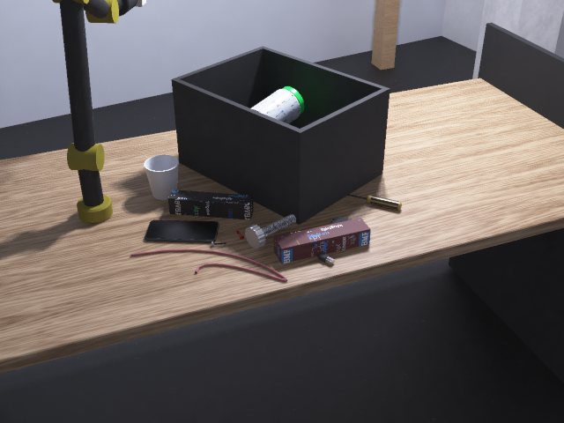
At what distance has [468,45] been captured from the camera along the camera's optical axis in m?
4.512

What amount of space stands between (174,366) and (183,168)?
0.746 metres

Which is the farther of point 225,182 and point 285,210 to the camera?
point 225,182

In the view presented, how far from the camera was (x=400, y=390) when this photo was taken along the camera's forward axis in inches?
82.67

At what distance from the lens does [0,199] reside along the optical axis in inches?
63.42

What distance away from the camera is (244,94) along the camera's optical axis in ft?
5.954

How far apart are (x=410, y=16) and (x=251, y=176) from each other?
3.278m

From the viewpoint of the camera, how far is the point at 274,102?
5.335 feet

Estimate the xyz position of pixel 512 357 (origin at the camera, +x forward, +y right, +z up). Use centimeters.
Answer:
(221.4, 72.0, -45.6)

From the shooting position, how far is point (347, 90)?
165.8cm

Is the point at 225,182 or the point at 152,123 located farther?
the point at 152,123

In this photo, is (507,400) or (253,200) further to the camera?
(507,400)

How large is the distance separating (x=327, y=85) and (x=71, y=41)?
61.1cm

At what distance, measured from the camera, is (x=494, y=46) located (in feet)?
6.903

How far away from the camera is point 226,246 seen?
1457mm

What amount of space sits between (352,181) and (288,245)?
297 mm

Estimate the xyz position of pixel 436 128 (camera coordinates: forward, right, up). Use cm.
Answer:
(191.0, 41.7, 22.5)
